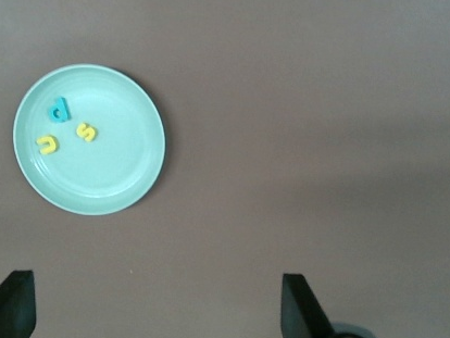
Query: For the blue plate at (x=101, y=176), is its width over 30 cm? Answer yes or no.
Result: no
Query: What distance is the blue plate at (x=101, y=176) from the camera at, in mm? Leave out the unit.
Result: 570
